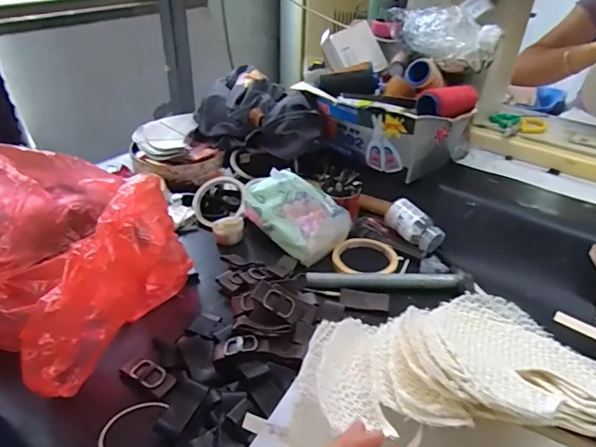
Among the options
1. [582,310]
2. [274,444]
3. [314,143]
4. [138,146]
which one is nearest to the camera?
[274,444]

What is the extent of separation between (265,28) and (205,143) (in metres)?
1.51

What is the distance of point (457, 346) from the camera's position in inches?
18.38

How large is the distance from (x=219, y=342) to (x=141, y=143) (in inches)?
18.80

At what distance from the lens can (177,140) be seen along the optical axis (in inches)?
34.37

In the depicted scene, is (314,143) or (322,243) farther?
(314,143)

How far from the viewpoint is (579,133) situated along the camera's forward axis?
899mm

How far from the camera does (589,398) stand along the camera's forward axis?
460 millimetres

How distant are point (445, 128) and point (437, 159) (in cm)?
7.5

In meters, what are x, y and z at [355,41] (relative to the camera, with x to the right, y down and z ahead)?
(0.112, -0.351, 0.889)

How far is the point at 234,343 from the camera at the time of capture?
51.5cm

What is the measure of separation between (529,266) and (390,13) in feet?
1.62

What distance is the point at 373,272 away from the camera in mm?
657

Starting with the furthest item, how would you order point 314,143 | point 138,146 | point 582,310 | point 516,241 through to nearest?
point 138,146
point 314,143
point 516,241
point 582,310

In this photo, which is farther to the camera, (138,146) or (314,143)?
(138,146)

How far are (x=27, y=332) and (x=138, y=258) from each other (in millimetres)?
125

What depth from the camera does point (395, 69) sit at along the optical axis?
2.831 ft

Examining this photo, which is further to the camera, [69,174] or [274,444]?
[69,174]

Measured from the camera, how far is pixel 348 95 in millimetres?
764

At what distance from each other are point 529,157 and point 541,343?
0.41m

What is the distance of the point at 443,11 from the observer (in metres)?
0.79

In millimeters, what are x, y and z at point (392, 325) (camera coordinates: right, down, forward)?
(100, 107, 494)

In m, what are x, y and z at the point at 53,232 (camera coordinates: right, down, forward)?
(-0.344, 0.012, 0.653)
